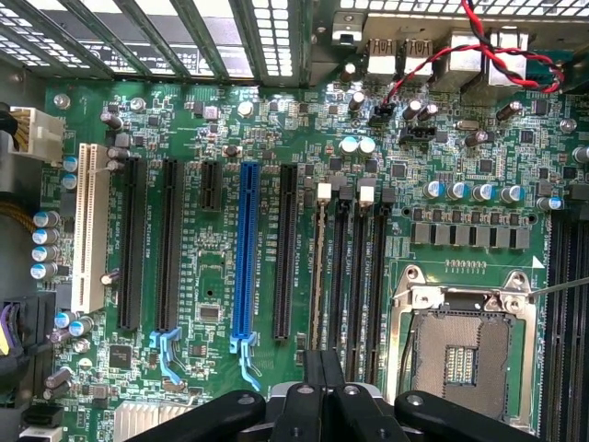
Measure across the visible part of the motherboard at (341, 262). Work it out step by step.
Real size ≈ 27.0 cm
Edge pixels: (47, 260), (548, 264)
Apparent size = √((548 − 47)² + (264 − 260)²) = 501 px
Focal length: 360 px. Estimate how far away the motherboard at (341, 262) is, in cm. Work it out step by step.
Depth = focal length × real size ÷ apparent size = 360 × 27.0 ÷ 501 = 19.4 cm
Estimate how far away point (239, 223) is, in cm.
19.0
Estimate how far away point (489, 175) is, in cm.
19.3
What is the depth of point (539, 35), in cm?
16.6
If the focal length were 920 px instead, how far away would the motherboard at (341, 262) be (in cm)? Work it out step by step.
Depth = focal length × real size ÷ apparent size = 920 × 27.0 ÷ 501 = 49.6 cm
